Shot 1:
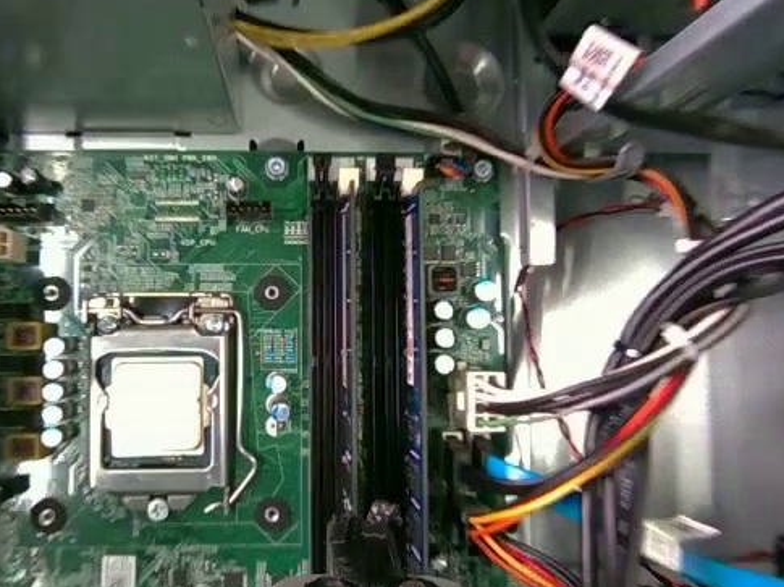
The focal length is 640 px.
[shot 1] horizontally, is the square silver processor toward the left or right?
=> left
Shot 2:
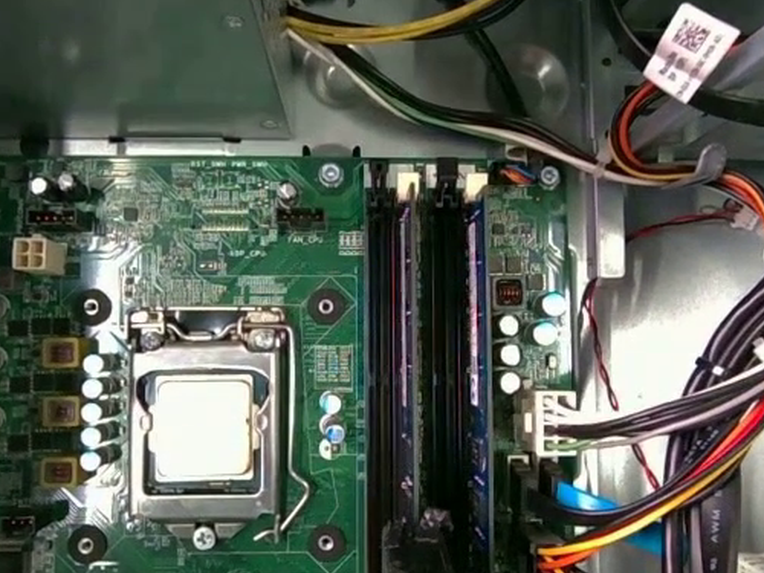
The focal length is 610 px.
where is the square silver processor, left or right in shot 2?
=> left
